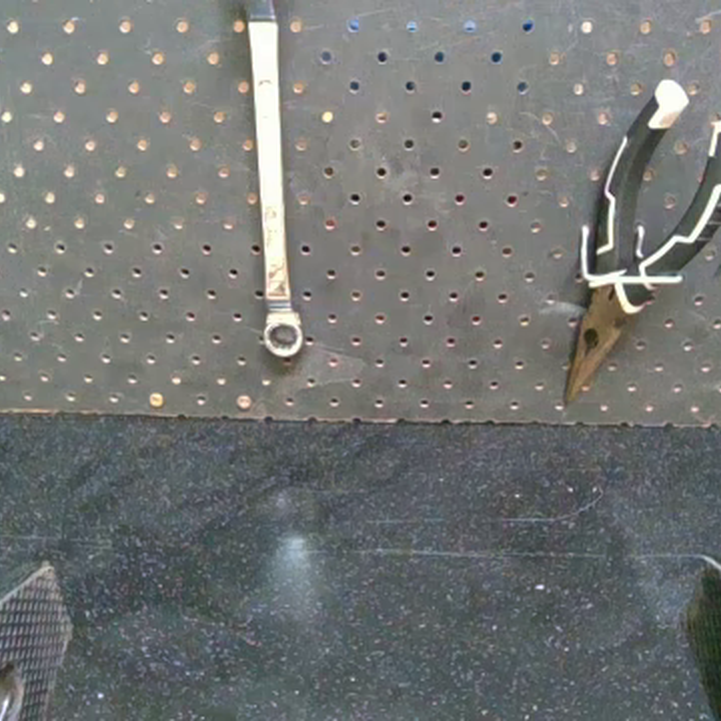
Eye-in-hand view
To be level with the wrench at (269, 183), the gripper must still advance twenty-five centimetres.
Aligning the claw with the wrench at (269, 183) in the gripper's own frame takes six centimetres left and one centimetre up.
